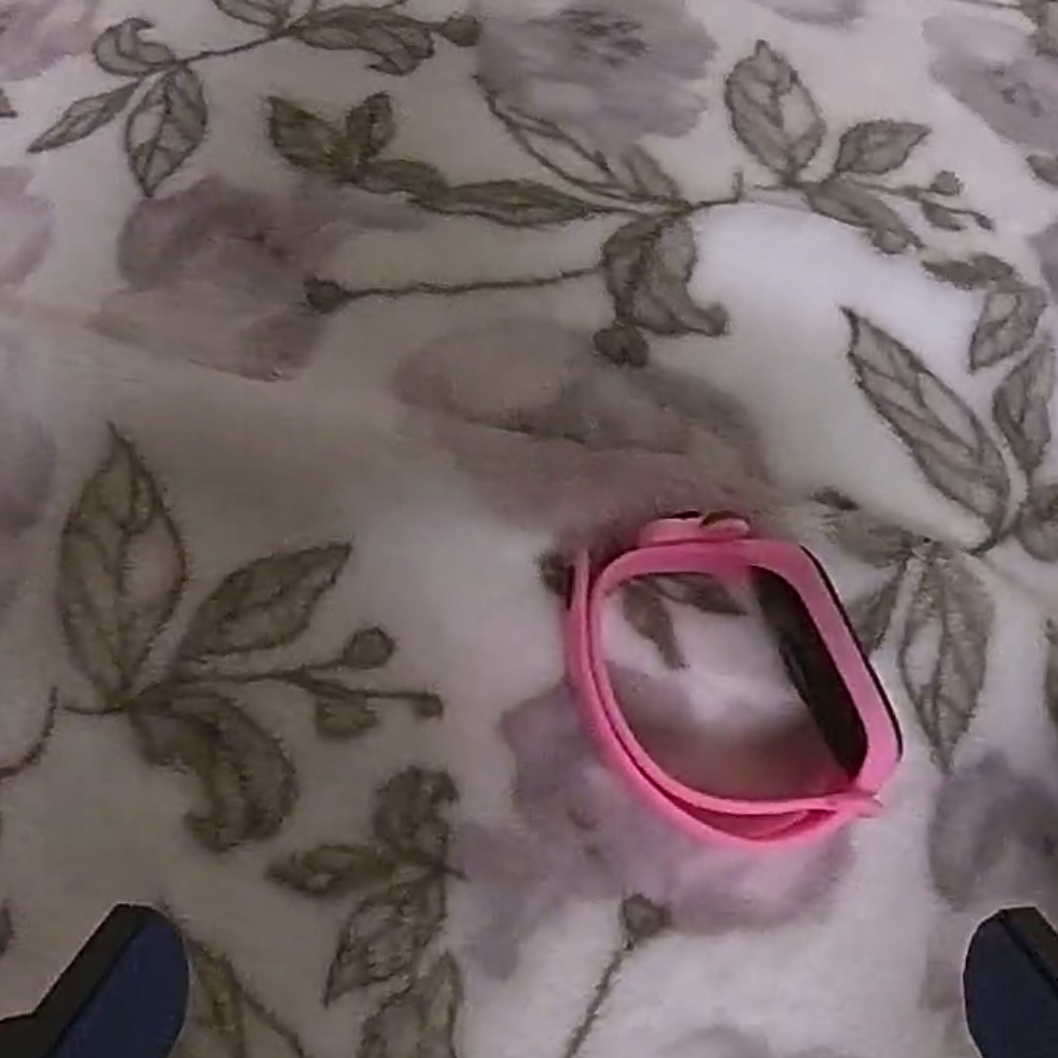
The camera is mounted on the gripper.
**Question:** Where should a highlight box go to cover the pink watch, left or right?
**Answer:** Right

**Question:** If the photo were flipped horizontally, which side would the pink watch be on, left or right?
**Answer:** Left

